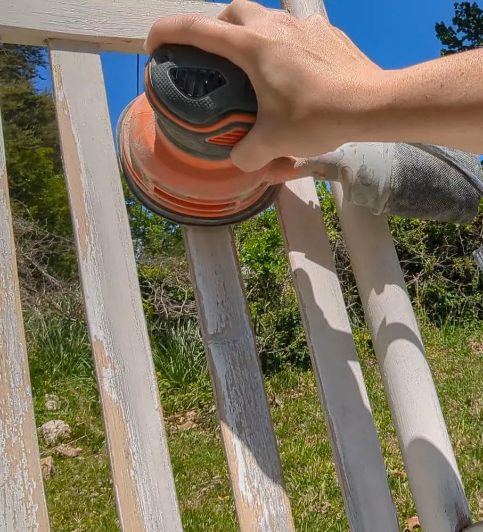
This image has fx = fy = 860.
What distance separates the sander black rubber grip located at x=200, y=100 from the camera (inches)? around 22.7 in
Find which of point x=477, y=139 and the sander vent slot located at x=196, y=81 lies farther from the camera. the sander vent slot located at x=196, y=81
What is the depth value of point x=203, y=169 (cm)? around 65.7 cm
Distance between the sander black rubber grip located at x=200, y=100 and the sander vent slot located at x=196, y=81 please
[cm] around 1.4 cm
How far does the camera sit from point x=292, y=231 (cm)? around 73.4 cm
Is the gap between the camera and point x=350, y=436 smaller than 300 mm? no
